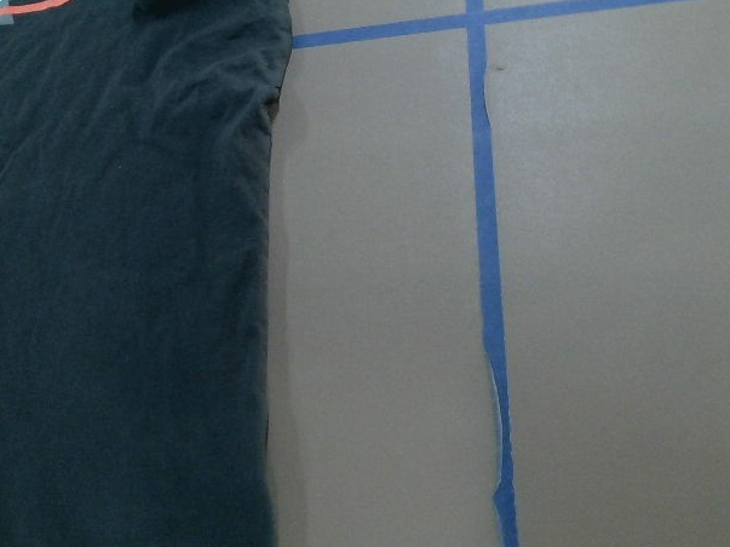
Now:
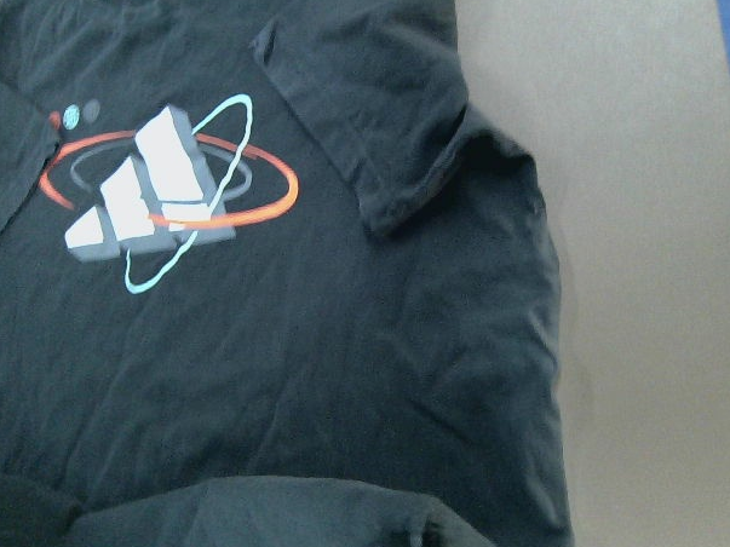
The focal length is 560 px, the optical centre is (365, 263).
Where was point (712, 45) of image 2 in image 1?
[467, 218]
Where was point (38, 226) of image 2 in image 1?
out of view
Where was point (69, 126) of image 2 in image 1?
out of view
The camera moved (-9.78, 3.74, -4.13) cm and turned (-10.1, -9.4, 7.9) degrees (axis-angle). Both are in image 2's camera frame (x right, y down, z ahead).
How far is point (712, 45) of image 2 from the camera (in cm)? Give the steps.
In image 1: (467, 218)
Lens distortion: small
Corrected for the turn = (467, 218) rotated by (10.1, 9.4, -7.9) degrees = (556, 90)
Disparity in x = 556 - 712 = -156 px
Pixels from centre = 556 - 365 = 191 px
Depth = (focal length * move right - pixels from centre * move ahead) / disparity = (560 * (-9.78) - 191 * (-4.13)) / (-156) = (-5476.8 - (-788.83)) / (-156) = -4687.97 / (-156) = 30.1 cm
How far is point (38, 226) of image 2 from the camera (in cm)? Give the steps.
In image 1: out of view, so can't triangulate
Estimated depth: about 46.3 cm
